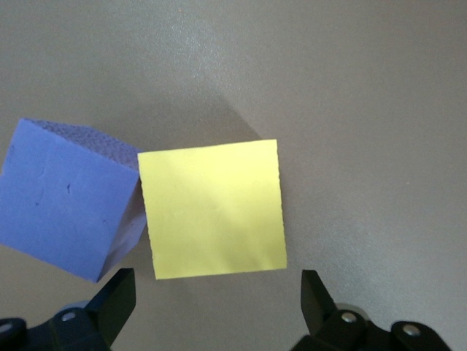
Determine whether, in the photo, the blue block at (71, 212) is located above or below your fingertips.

Above.

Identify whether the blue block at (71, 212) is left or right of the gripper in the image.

Left.

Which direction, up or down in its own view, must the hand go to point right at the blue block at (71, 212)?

Up.

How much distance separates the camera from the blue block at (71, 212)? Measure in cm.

Around 13.1 centimeters.

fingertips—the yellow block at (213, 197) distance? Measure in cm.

Around 6.5 centimeters.

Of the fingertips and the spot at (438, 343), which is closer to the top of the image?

The fingertips.

